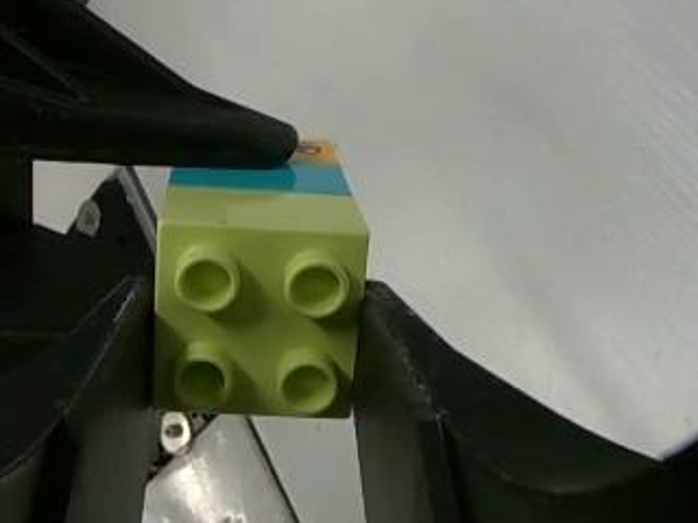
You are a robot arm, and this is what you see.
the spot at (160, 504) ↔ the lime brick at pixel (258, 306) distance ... 46 cm
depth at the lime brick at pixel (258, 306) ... 13 cm
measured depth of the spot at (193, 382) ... 13 cm
